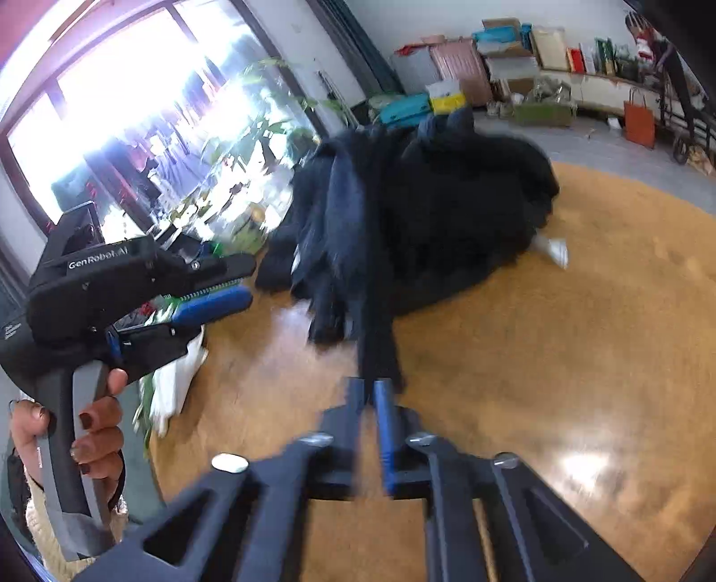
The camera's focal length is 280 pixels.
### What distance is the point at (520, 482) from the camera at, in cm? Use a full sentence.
From where the picture was taken, the point at (520, 482) is about 5.5 cm away.

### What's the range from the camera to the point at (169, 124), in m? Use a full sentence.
In this image, the depth of the point at (169, 124) is roughly 1.524 m.

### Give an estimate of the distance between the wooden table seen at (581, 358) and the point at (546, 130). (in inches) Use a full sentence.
Measured point to point, the wooden table seen at (581, 358) and the point at (546, 130) are 72.5 in apart.

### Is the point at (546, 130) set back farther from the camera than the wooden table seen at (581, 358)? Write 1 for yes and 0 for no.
1

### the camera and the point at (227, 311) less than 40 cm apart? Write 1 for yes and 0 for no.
1

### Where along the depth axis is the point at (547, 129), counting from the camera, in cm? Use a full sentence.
In this image, the depth of the point at (547, 129) is roughly 115.1 cm.

